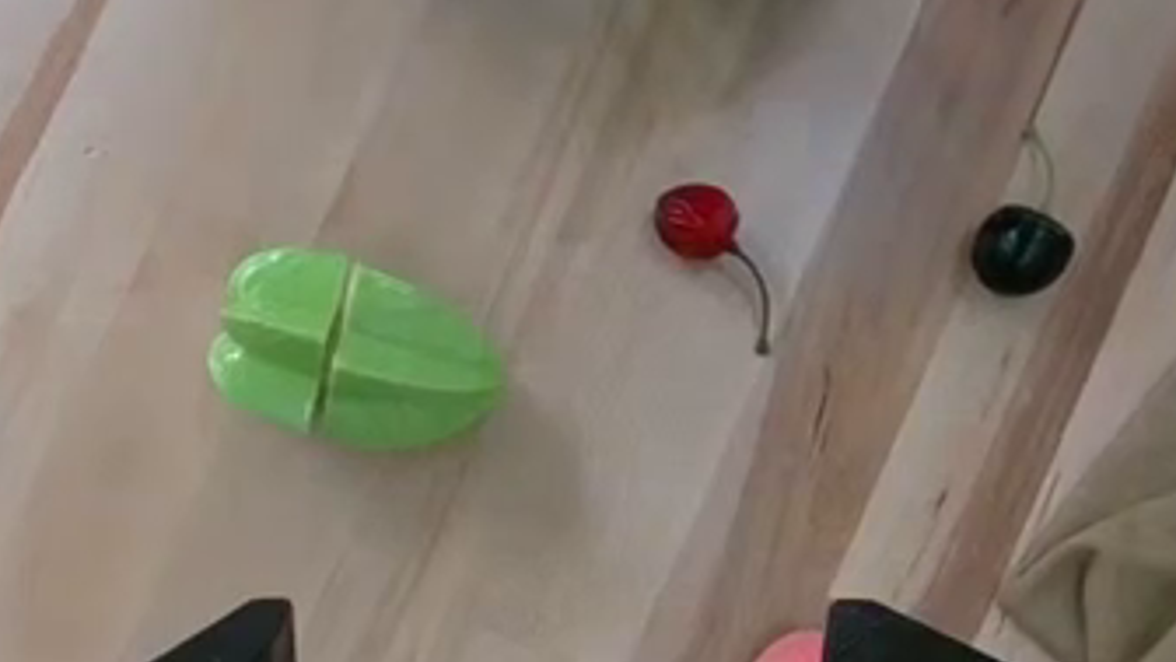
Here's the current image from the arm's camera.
[INFO] the red cherry at pixel (694, 218) depth estimate: 12.5 inches.
[INFO] the dark ball measured width: 1.0 inches.
